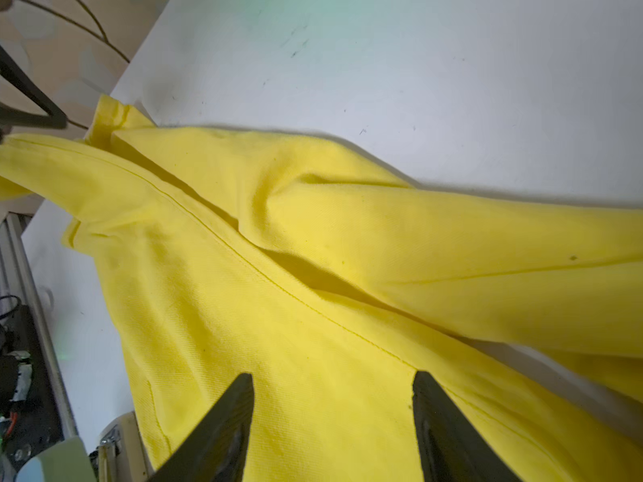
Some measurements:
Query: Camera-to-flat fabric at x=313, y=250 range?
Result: Around 0.196m.
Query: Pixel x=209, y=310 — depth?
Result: Around 0.234m.
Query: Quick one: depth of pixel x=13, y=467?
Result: Around 0.298m.
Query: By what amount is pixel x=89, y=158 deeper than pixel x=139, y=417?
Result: Around 0.064m.
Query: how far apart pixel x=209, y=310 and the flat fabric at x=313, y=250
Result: Around 0.108m.
